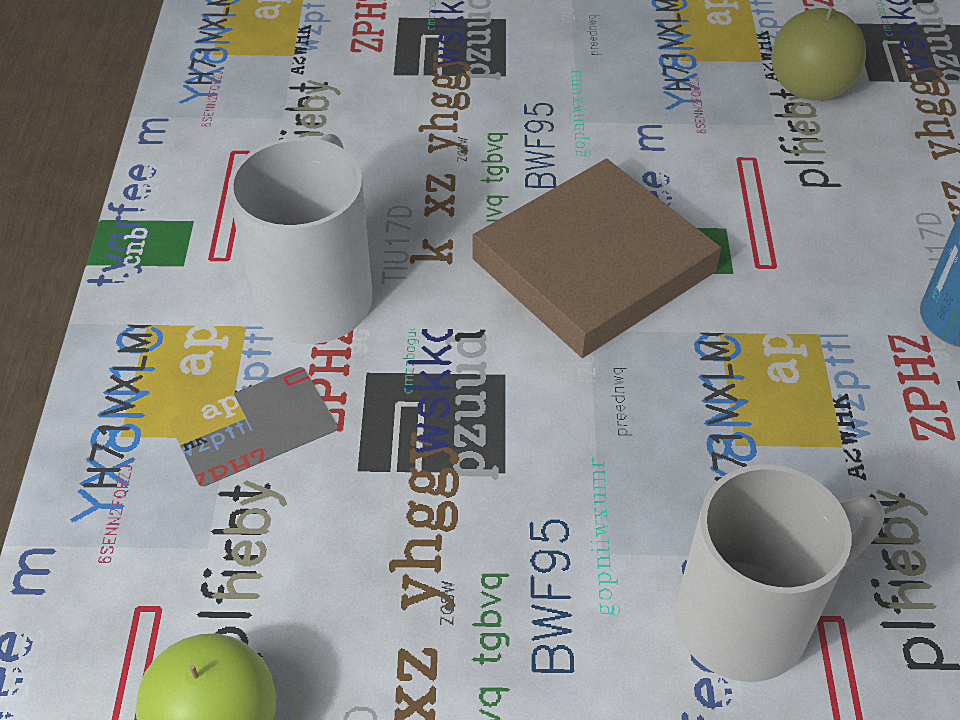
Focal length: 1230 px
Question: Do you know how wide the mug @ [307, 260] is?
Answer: 2.9 in

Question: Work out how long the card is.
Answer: 3.4 in

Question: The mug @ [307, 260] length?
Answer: 4.9 in

